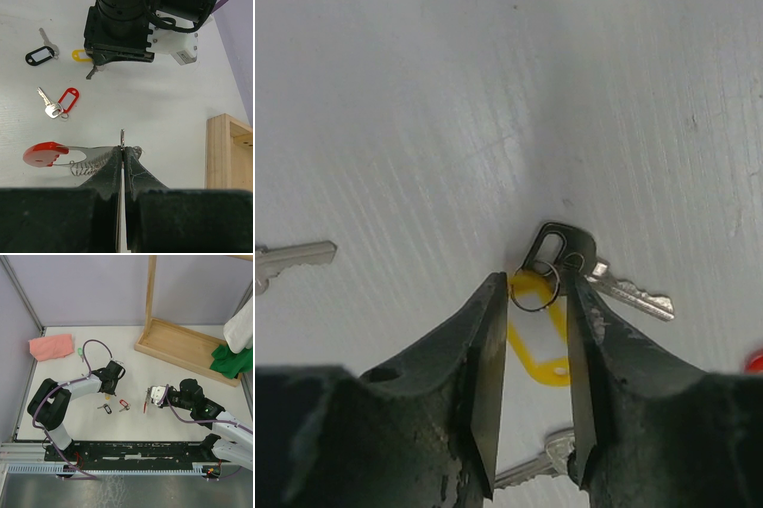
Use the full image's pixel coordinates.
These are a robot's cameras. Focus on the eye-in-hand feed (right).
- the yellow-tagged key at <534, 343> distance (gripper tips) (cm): 2.9
